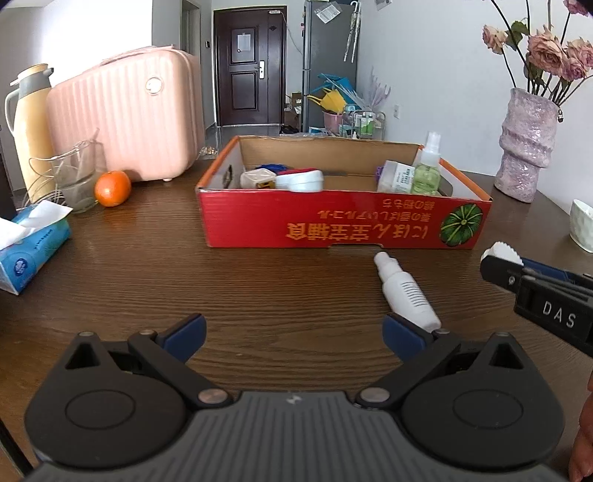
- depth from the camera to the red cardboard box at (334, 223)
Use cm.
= 27.1
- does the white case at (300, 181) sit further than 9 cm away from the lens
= Yep
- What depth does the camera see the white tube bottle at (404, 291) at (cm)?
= 20.6
